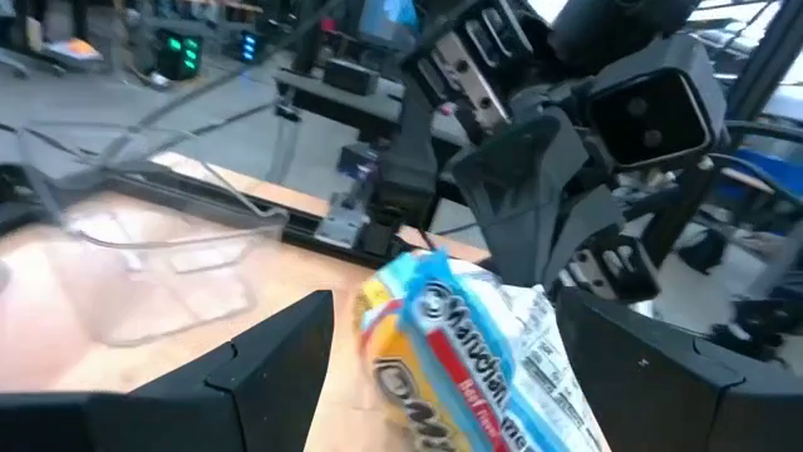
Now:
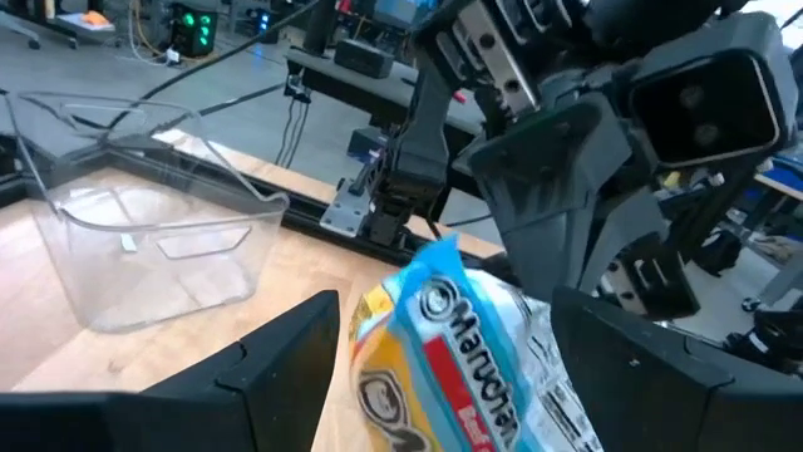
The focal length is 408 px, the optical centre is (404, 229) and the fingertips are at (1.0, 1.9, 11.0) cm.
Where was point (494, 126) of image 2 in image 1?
[472, 138]
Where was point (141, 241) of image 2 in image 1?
[146, 258]
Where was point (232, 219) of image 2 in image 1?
[232, 234]
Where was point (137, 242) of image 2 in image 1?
[142, 260]
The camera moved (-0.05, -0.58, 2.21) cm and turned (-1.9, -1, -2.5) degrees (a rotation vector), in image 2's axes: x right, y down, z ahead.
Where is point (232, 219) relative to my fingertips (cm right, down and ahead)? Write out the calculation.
Same point in image 1: (232, 234)
Lens distortion: small
With the camera's turn undone = (232, 234) rotated by (1.9, 1, 2.5) degrees = (240, 213)
Disparity in x = 240 - 232 = 8 px, too small to triangulate
Depth ≈ 32.8 cm
Right of the camera = (x - centre x) · depth / focal length = (232 - 404) · 32.8 / 408 = -13.8 cm
Down from the camera = (y - centre y) · depth / focal length = (219 - 229) · 32.8 / 408 = -0.8 cm
From the fingertips = (right, down, depth) - fingertips = (-13.8, -0.8, 32.8) - (1.0, 1.9, 11.0) = (-14.8, -2.7, 21.8) cm
Is that point where the fingertips would close? no
